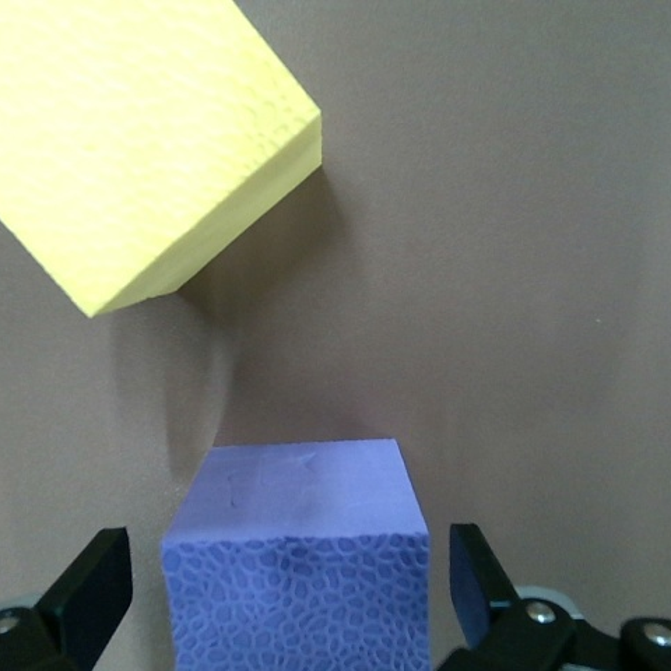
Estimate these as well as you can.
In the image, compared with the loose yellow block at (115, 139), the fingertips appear lower.
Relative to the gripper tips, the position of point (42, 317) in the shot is higher.
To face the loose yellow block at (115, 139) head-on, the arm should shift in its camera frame up.
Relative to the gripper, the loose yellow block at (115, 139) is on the left.
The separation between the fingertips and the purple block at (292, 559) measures 4.9 cm.
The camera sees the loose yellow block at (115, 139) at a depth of 10.0 cm.
